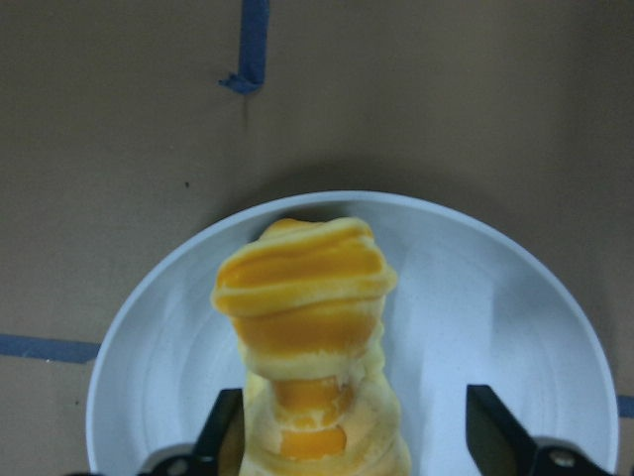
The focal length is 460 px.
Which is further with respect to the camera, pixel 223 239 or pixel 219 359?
pixel 219 359

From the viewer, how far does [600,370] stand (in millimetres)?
168

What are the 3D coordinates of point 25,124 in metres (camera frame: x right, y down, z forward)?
(-0.117, -0.045, 0.183)

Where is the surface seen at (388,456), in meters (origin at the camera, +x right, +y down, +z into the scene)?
(0.024, 0.076, 0.161)

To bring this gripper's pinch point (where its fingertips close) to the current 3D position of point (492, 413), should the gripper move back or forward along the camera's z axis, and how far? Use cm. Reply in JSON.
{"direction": "back", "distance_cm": 3.1}

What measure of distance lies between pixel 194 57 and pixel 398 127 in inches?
3.23

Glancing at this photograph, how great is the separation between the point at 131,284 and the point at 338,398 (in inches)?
4.01

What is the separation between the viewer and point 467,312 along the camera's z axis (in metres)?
0.185

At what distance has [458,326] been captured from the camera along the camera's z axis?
187 mm

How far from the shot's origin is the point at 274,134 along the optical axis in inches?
7.04

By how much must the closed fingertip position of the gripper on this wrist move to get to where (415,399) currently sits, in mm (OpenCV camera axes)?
(29, 10, 34)

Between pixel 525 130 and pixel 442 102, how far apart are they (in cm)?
3.3

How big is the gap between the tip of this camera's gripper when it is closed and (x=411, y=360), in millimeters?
41

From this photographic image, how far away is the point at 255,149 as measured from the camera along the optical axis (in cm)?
18.0

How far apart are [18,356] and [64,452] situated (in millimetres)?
50

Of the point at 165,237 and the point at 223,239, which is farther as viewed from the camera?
the point at 165,237

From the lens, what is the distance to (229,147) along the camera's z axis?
181 millimetres

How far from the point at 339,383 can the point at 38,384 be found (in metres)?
0.145

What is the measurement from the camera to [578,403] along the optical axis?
0.580ft

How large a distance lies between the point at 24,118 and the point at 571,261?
0.738 feet

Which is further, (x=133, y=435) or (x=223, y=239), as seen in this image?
(x=133, y=435)

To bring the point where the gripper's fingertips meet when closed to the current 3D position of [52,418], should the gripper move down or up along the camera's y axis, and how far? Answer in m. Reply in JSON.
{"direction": "down", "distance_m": 0.025}

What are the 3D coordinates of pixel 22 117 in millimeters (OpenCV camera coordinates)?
(-118, -48, 182)

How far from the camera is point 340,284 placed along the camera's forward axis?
148 mm

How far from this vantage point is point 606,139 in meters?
0.173
